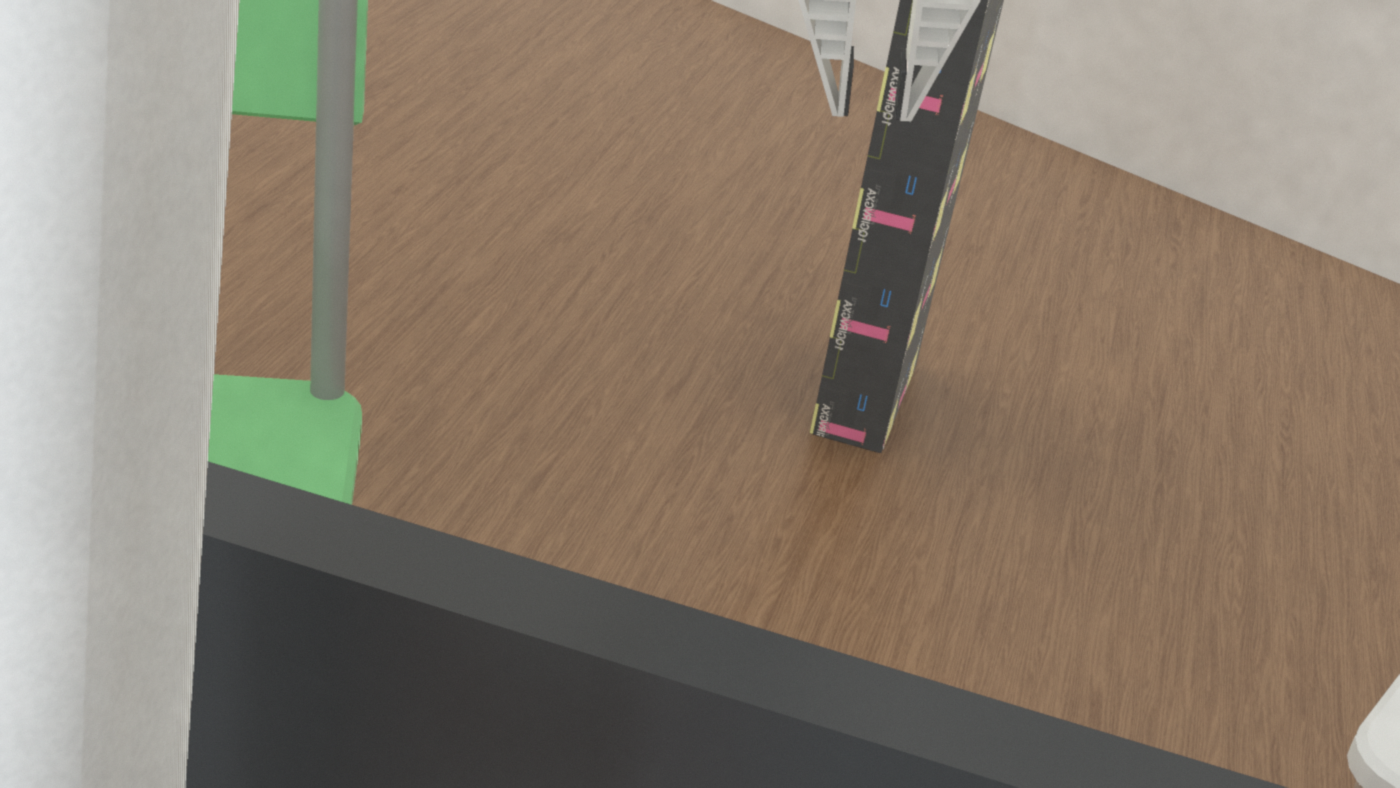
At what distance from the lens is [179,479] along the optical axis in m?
0.14

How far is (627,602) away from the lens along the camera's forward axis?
1.001ft

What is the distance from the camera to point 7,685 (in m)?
0.13

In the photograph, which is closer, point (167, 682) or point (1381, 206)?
point (167, 682)

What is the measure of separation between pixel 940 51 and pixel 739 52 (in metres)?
3.09

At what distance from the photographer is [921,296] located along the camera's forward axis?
2.22 meters

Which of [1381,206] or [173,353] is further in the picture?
[1381,206]

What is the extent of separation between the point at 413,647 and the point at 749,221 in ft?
8.42

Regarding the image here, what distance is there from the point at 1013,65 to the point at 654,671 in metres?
3.19

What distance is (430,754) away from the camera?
1.033 feet

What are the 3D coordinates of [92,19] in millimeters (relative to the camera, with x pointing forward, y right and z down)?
(109, -39, -24)

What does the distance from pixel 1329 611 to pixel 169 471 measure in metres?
2.18

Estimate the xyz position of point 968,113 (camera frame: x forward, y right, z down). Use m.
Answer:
(2.145, 0.338, -0.353)

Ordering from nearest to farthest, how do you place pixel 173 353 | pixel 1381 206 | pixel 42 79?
pixel 42 79
pixel 173 353
pixel 1381 206

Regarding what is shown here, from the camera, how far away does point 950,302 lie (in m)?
2.70

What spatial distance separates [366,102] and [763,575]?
1412 mm

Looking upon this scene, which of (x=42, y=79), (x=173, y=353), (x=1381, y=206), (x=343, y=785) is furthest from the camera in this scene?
(x=1381, y=206)

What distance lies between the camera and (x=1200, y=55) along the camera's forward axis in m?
3.09

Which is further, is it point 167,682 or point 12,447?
point 167,682

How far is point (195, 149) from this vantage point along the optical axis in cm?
12.5

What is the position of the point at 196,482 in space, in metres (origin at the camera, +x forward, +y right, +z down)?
(0.143, -0.042, 0.007)

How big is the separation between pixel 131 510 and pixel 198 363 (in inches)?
0.50

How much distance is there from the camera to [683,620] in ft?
0.99
